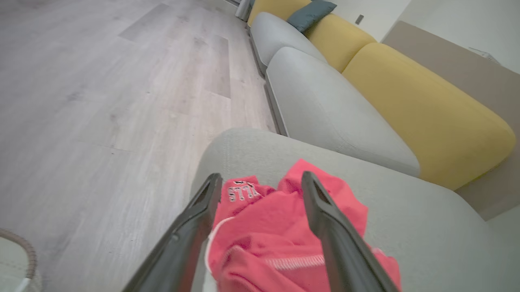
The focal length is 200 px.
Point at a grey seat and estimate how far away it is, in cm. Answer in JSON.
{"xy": [326, 116], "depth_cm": 85.7}
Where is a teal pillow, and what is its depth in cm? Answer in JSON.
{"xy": [309, 14], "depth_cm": 230.1}
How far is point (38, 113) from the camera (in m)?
0.670
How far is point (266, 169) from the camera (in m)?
0.403
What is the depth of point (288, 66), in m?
1.292
